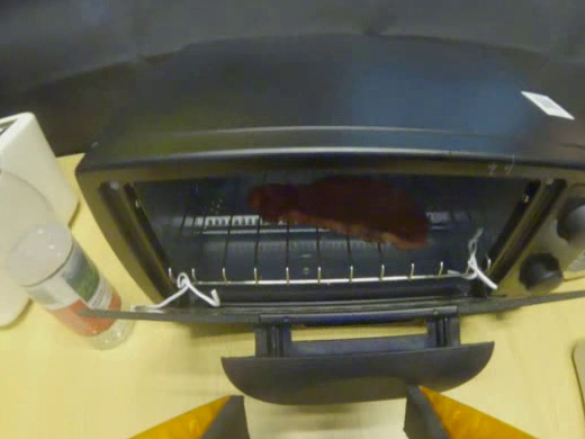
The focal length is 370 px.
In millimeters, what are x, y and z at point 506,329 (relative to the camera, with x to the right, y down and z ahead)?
(182, 105, 254)

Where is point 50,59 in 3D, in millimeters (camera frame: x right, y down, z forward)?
(-403, -305, 436)

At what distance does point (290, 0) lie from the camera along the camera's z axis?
424mm

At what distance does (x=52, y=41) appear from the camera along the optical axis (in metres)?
0.411

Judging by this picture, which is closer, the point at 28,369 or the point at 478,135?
the point at 478,135

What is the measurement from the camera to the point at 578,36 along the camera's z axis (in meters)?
0.403

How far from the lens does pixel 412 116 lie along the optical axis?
0.507ft

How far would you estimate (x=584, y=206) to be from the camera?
0.138 meters

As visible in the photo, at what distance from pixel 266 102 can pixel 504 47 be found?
0.531 m

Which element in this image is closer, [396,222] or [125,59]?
[396,222]

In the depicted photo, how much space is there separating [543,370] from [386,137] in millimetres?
261

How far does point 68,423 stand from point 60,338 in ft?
0.313

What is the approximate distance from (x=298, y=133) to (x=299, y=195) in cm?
12.5

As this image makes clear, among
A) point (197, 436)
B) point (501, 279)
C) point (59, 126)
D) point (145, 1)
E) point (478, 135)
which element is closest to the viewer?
point (197, 436)

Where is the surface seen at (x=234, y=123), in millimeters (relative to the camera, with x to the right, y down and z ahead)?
(-26, -49, 154)

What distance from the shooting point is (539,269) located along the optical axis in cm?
17.3

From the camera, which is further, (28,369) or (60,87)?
(60,87)

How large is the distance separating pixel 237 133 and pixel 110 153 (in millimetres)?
59

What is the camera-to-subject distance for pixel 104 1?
38.4 cm

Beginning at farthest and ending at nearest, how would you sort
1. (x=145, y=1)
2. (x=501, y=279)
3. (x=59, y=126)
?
(x=59, y=126) → (x=145, y=1) → (x=501, y=279)

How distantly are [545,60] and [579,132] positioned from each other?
49.7 cm

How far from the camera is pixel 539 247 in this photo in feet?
0.554

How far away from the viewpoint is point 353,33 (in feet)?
1.528
